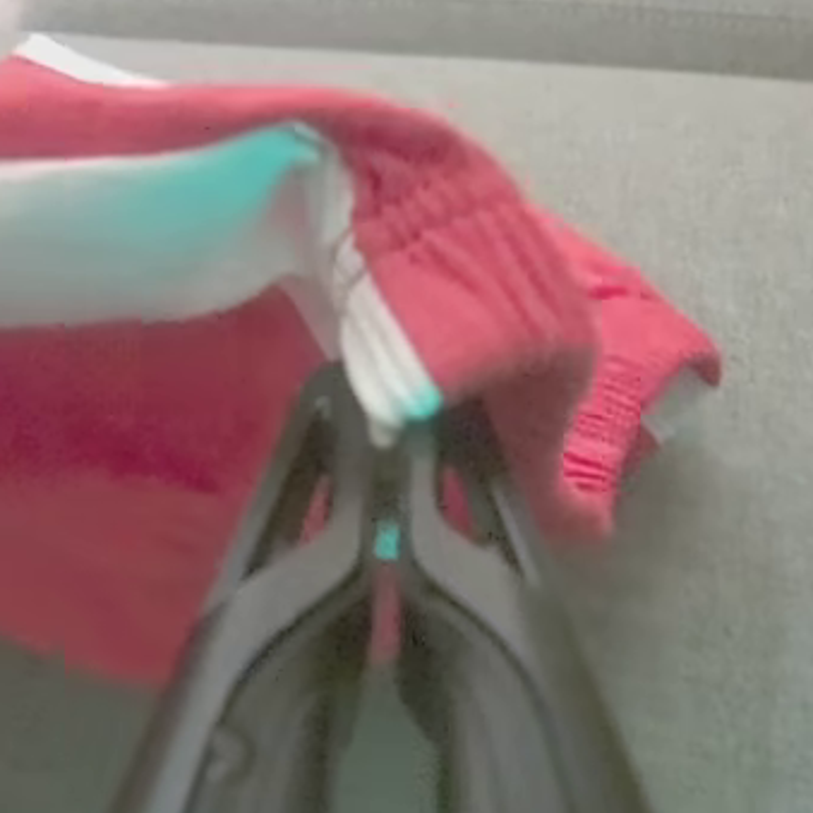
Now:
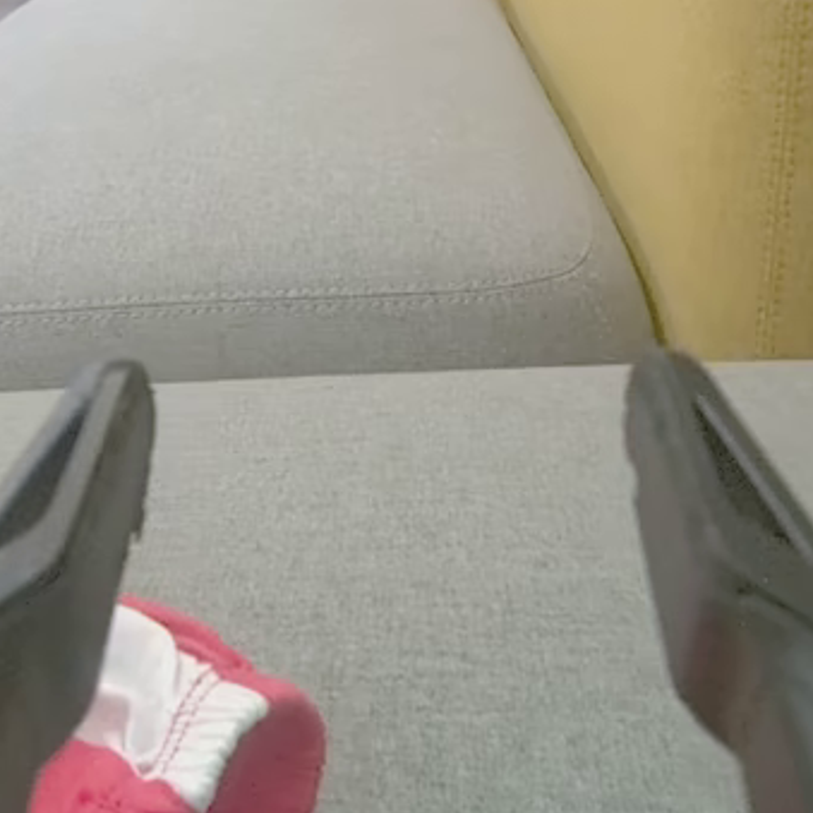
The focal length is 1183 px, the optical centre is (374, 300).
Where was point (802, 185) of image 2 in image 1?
out of view
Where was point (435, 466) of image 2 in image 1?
out of view
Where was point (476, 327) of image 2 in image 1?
out of view
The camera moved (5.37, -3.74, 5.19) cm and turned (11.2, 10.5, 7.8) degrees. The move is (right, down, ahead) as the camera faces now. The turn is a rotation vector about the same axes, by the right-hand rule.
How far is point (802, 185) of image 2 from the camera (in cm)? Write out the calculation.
Same point in image 1: out of view, so can't triangulate
Depth ≈ 51.6 cm
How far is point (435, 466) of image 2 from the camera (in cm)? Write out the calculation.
Same point in image 1: out of view, so can't triangulate
Depth ≈ 35.1 cm
